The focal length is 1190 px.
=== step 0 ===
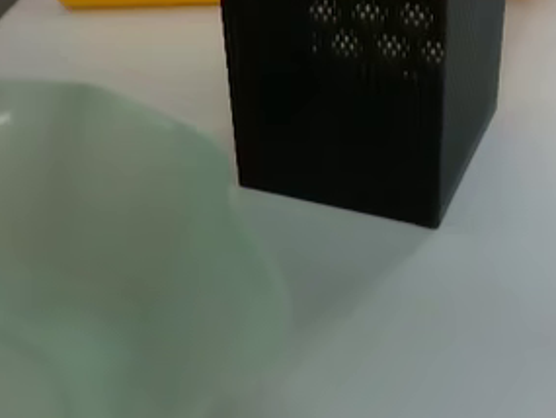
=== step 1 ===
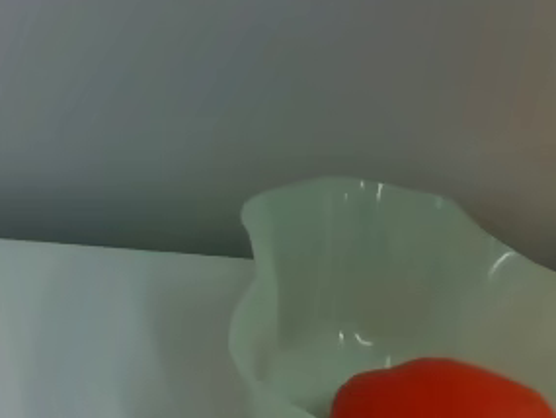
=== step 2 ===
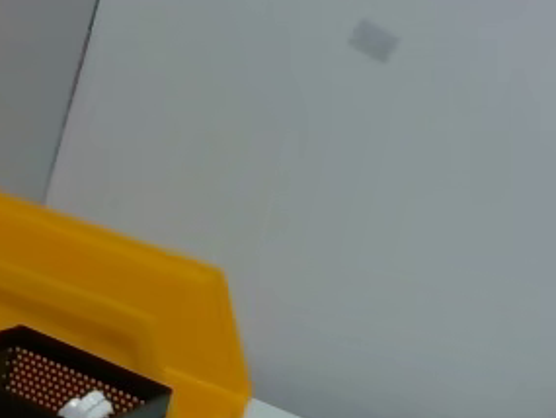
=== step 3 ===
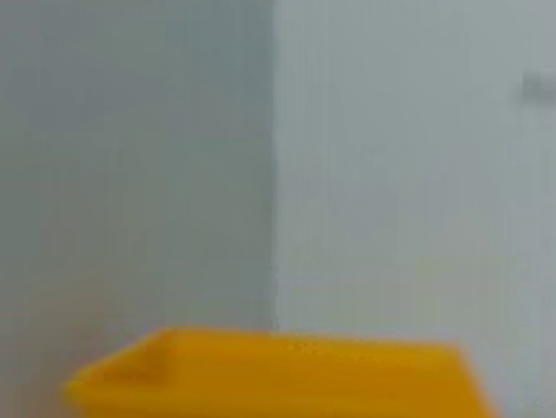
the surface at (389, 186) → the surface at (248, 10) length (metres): 0.17
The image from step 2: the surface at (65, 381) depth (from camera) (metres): 0.46
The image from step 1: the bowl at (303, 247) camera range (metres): 0.44
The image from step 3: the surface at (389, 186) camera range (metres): 0.93
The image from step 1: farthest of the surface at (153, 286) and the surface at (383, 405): surface at (153, 286)
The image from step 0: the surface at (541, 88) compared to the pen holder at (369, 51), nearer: pen holder at (369, 51)
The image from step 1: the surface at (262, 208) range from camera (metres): 0.41
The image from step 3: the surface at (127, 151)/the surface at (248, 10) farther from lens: surface at (248, 10)
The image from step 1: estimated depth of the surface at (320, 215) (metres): 0.44
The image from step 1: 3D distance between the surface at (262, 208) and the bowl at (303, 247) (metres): 0.03
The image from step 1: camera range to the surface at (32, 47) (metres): 0.38
